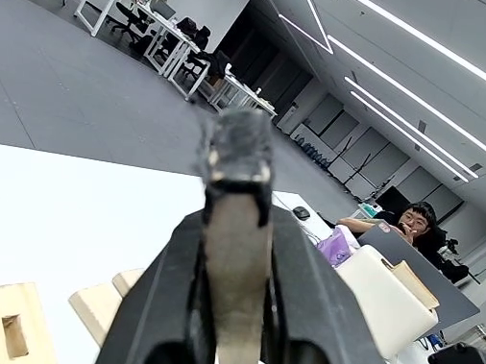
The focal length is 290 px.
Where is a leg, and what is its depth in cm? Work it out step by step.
Position in the image: (239, 281)
Edges: (205, 257), (271, 255)
Apparent span = √((271 − 205)² + (257 − 255)²) = 66 px
Real span ≈ 1.4 cm
Distance = focal length × real span / apparent span = 290 × 1.4 / 66 = 6.2 cm
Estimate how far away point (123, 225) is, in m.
0.451
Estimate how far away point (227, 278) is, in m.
0.063
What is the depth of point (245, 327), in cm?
7.3
